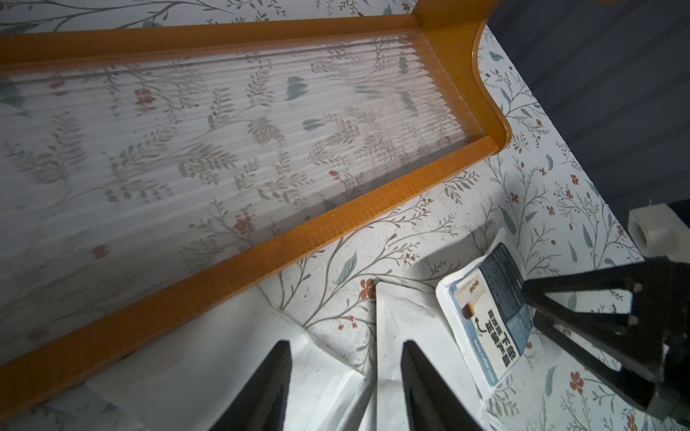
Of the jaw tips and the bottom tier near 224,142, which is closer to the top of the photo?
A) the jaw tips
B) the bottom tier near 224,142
B
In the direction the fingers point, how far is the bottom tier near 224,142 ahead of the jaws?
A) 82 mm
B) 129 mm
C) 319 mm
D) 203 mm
B
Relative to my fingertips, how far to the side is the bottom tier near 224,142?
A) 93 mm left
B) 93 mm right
A
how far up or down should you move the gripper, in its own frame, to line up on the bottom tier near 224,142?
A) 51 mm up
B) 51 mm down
A
